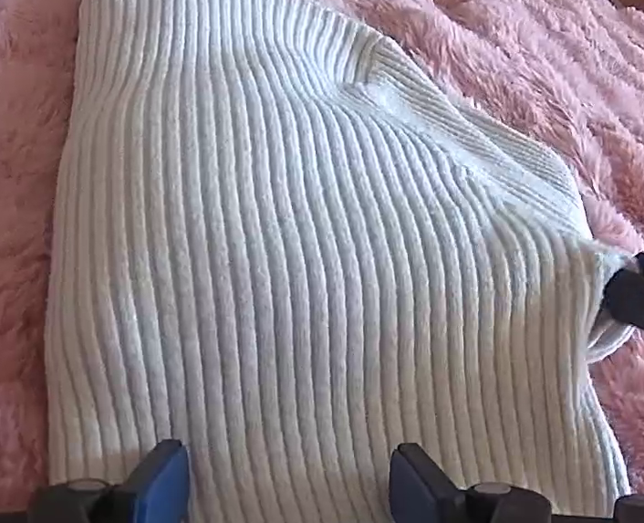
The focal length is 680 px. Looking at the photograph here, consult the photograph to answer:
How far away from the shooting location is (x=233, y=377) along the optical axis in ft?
0.528

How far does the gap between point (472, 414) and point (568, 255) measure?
0.213 feet

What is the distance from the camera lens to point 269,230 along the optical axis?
0.596ft

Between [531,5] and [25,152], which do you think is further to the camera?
[531,5]

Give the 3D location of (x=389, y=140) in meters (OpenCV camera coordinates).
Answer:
(0.023, -0.041, 0.226)

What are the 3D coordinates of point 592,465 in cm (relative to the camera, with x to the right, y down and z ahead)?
(7.3, 5.4, 16.7)

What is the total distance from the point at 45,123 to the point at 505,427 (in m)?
0.183

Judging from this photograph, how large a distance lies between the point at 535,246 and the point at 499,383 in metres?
0.049

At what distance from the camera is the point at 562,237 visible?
21.1 centimetres

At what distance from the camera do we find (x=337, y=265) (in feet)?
0.595

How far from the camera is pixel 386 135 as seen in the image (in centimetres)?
22.7

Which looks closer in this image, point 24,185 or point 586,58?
point 24,185

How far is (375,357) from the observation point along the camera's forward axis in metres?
0.173

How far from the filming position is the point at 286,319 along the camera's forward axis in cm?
17.1

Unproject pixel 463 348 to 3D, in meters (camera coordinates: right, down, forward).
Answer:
(0.039, 0.023, 0.181)

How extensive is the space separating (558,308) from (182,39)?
15.6 cm

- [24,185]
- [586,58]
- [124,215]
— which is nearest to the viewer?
[124,215]

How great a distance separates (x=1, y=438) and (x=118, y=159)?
8.3 cm

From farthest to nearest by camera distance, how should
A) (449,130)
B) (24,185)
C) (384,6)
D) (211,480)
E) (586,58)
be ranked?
(586,58), (384,6), (449,130), (24,185), (211,480)

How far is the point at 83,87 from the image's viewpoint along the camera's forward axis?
214mm

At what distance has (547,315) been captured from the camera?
192mm

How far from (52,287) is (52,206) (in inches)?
1.79

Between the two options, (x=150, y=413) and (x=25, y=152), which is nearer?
(x=150, y=413)
